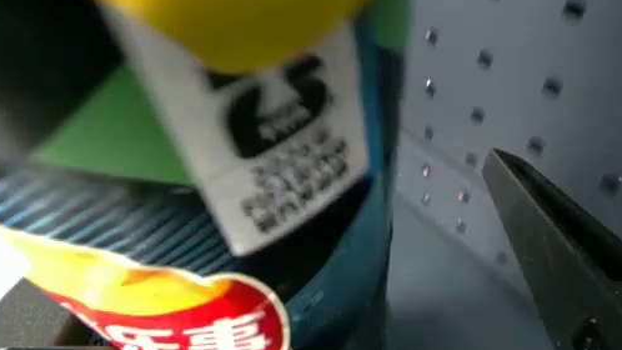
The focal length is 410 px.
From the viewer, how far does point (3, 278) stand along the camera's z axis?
11.60 inches

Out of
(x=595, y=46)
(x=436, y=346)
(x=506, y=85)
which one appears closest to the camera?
(x=595, y=46)

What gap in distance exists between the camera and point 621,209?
0.460 feet

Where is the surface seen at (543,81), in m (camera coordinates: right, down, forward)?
(0.078, -0.031, 0.138)

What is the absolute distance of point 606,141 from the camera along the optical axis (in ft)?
0.432

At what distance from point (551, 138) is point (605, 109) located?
2.3 cm

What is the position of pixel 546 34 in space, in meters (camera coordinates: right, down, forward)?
(0.074, -0.044, 0.129)

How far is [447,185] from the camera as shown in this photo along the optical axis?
0.700 ft

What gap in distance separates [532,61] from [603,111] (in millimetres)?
27

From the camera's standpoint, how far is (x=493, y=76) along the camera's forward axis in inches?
6.08

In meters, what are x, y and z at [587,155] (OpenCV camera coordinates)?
(0.094, -0.007, 0.139)

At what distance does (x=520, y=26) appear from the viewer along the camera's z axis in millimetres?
135

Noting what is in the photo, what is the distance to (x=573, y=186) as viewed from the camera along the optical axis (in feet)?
0.494

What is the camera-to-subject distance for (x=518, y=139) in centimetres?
16.0

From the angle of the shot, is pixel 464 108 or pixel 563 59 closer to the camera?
pixel 563 59

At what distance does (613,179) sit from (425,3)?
9.3 cm

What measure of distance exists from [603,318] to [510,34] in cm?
9.8

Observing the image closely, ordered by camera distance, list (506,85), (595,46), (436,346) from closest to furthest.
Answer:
1. (595,46)
2. (506,85)
3. (436,346)

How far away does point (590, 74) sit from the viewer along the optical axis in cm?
12.4

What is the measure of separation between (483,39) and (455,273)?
0.129 m

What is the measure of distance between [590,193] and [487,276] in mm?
89

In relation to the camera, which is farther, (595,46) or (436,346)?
(436,346)

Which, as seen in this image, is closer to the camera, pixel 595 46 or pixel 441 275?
pixel 595 46
